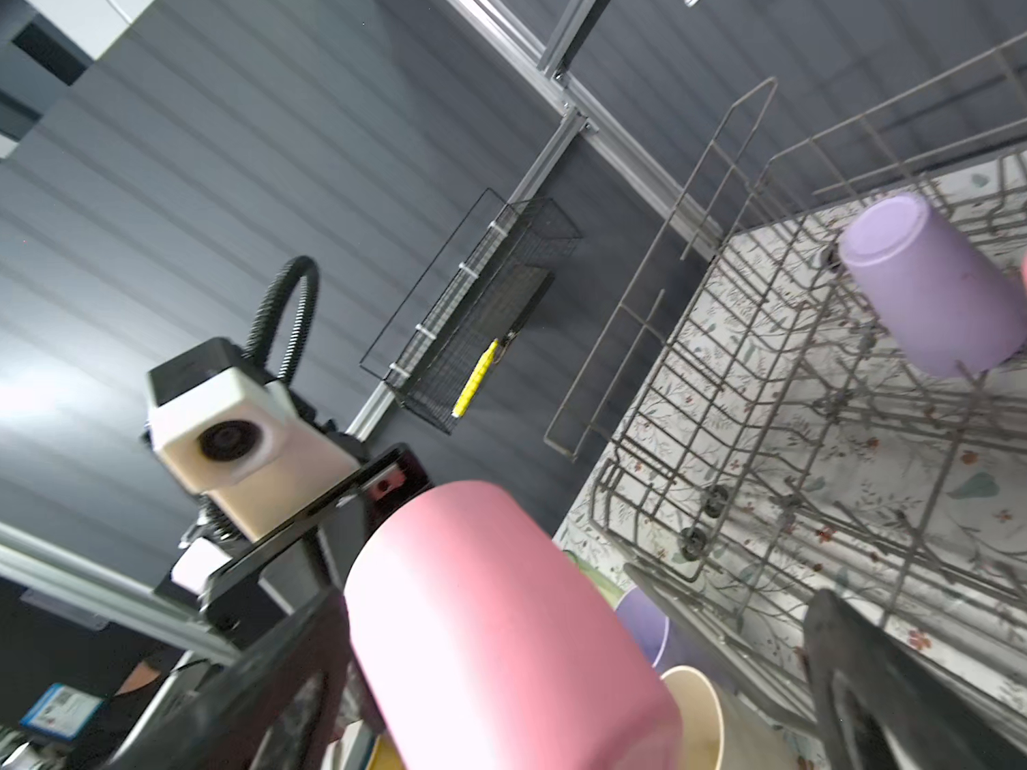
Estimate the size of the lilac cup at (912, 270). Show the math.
Real span ≈ 14.5 cm
Opposite edges: (858, 216), (1002, 361)
Apparent span = √((1002 - 858)² + (361 - 216)²) = 204 px
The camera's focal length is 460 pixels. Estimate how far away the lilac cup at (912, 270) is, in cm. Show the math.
Depth = focal length · real span / apparent span = 460 · 14.5 / 204 = 32.7 cm
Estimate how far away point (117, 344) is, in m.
0.653
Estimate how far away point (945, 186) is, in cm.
53.8
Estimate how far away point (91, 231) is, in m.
0.638
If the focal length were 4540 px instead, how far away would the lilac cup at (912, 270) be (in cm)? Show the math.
Depth = focal length · real span / apparent span = 4540 · 14.5 / 204 = 322.7 cm
